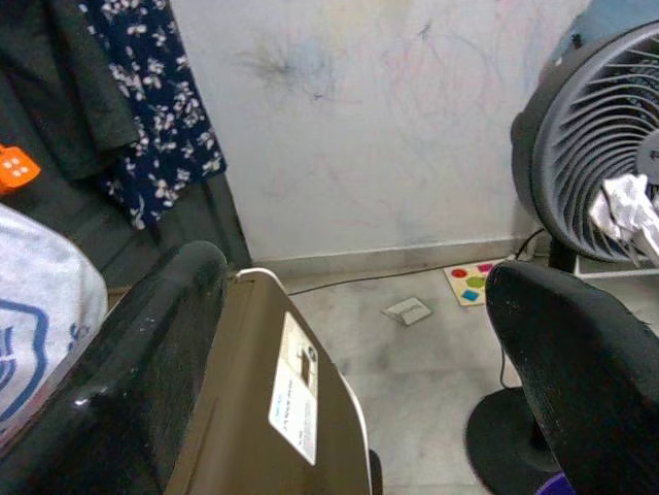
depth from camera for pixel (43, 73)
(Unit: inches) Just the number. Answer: 24.6
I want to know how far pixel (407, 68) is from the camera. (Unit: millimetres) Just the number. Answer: 1134
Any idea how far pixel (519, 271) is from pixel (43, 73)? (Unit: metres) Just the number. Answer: 0.759
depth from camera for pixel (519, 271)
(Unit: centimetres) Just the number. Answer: 9.3
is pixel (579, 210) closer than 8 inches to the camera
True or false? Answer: False.
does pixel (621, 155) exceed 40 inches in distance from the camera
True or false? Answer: False.
